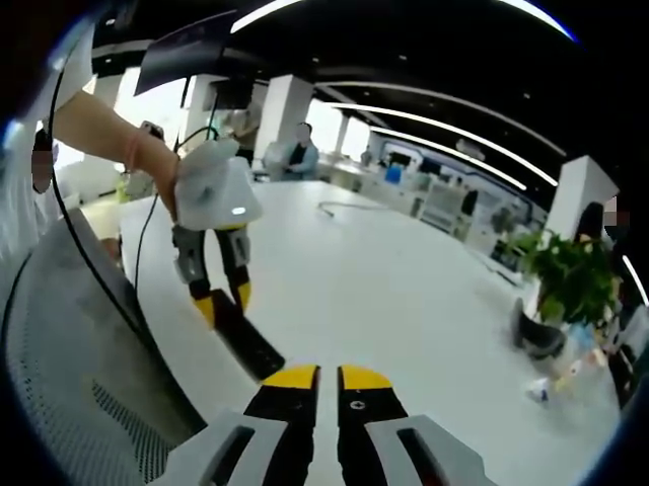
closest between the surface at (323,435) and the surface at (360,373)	The surface at (360,373).
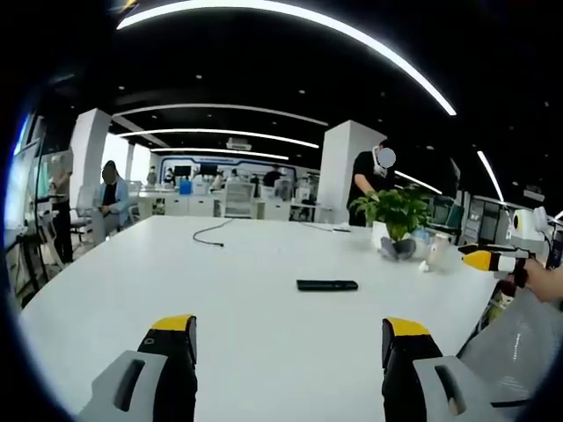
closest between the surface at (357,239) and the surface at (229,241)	The surface at (229,241).
